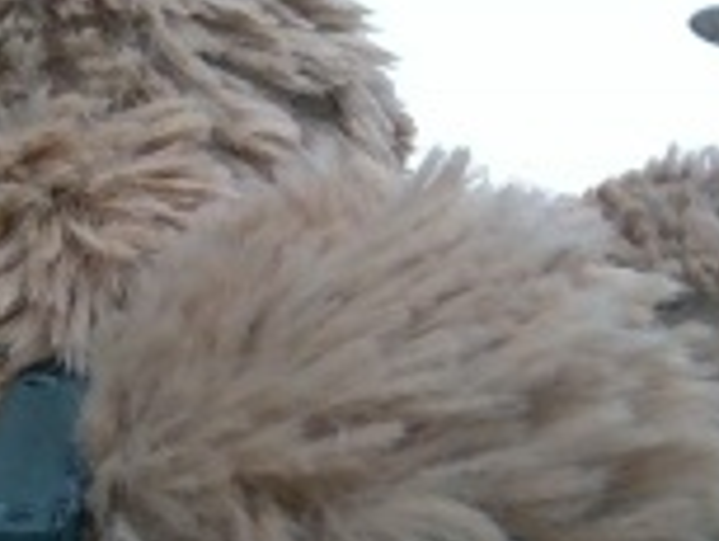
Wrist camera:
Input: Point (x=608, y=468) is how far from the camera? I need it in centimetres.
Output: 7.6 centimetres
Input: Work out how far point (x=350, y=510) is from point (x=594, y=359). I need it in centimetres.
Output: 2.2 centimetres
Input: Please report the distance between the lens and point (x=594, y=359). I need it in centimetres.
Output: 8.0 centimetres
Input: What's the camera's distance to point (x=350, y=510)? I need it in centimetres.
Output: 7.3 centimetres
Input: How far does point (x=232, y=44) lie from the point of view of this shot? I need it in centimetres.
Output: 11.0 centimetres
